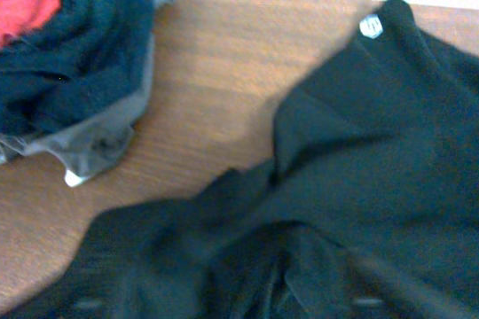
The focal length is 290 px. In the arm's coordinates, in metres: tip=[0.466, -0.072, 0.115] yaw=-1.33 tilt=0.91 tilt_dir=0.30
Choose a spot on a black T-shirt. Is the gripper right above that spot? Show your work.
Black T-shirt: at (376, 200)
Going straight down, the gripper lands at: (242, 282)
Offset right in the image ≈ 0.096 m
Offset up in the image ≈ 0.053 m
Image right, in the arm's axes = (cos(yaw), sin(yaw)) = (cos(-1.33), sin(-1.33)) = (0.238, -0.971)
Image up, in the arm's axes = (-sin(yaw), cos(yaw)) = (0.971, 0.238)
Move = offset right × image right + offset up × image up = 0.096 × (0.238, -0.971) + 0.053 × (0.971, 0.238) = (0.074, -0.081) m
Goal = tip + move = (0.466, -0.072) + (0.074, -0.081) = (0.540, -0.153) m
Length of the move = √(0.074² + (-0.081)²) = 0.110 m
Lined up (within 0.02 m)? 0.110 ≥ 0.02, so no
